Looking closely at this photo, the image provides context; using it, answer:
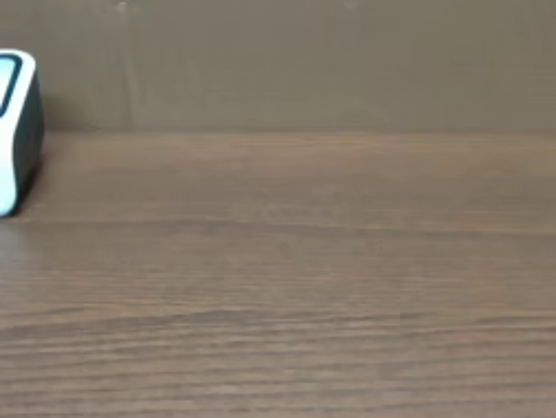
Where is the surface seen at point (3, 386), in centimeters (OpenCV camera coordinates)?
(-13.7, 8.8, 36.5)

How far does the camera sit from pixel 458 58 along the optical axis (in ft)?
1.94

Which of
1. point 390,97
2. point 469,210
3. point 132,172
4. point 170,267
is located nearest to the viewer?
point 170,267

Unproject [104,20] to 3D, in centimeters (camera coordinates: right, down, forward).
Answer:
(-14.7, -16.0, 59.8)

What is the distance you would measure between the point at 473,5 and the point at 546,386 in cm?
33.0

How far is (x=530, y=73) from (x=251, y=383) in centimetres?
37.9

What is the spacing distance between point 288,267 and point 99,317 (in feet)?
0.39

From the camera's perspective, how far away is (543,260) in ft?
1.48

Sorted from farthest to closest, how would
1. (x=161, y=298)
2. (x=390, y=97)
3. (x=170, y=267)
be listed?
1. (x=390, y=97)
2. (x=170, y=267)
3. (x=161, y=298)

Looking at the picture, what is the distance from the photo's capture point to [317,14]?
581 mm

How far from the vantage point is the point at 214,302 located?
422 millimetres

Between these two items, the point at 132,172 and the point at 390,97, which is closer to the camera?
the point at 132,172

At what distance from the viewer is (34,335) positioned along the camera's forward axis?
39.8 cm

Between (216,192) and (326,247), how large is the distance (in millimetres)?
112

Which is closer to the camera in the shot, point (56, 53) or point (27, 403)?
point (27, 403)

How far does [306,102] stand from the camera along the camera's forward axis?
0.62m

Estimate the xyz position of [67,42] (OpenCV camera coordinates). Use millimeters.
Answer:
(-182, -144, 611)

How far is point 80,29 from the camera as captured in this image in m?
0.60

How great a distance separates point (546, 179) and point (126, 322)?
333 mm

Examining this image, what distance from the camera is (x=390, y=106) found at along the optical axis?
61.6 centimetres

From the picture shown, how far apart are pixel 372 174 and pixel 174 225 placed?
16.2 centimetres

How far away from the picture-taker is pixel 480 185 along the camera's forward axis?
1.759 ft

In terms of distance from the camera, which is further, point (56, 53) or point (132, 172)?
point (56, 53)
